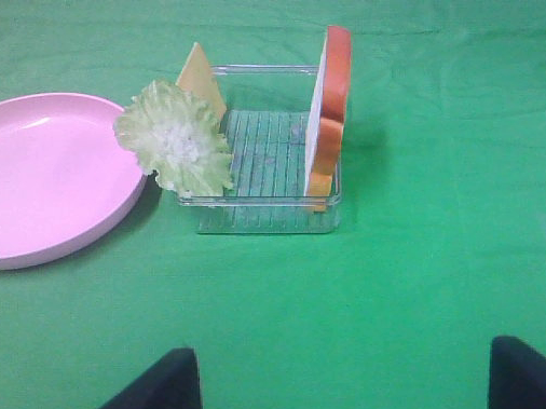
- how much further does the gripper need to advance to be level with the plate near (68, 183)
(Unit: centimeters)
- Estimated 36.9 cm.
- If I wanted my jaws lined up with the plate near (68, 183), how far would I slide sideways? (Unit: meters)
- It comes to 0.230 m to the left.
